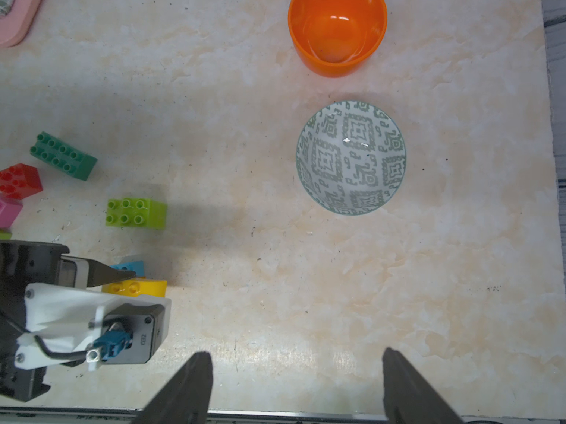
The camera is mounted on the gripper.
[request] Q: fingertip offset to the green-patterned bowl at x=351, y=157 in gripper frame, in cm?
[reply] right by 6.0 centimetres / up by 1.0 centimetres / forward by 23.6 centimetres
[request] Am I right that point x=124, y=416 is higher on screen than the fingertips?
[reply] no
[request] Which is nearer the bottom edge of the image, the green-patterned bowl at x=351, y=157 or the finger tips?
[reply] the finger tips
